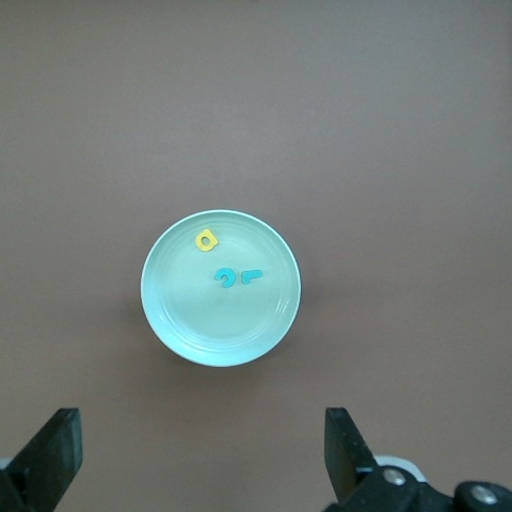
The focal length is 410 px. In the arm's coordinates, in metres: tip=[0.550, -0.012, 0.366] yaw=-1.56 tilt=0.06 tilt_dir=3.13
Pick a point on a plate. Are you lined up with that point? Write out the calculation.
Plate: pixel (221, 287)
Spot straight below the gripper: (222, 267)
Gap right in the image ≈ -0.003 m
Gap up in the image ≈ -0.027 m
Image right, in the arm's axes = (cos(yaw), sin(yaw)) = (cos(-1.56), sin(-1.56)) = (0.011, -1.000)
Image up, in the arm's axes = (-sin(yaw), cos(yaw)) = (1.000, 0.011)
Move = gap right * image right + gap up * image up = -0.003 * (0.011, -1.000) + (-0.027) * (1.000, 0.011) = (-0.027, 0.003) m
New position = tip + move = (0.550, -0.012) + (-0.027, 0.003) = (0.523, -0.009) m
Length of the move = sqrt((-0.027)^2 + 0.003^2) = 0.027 m
Lined up (within 0.02 m)? 0.027 >= 0.02, so no
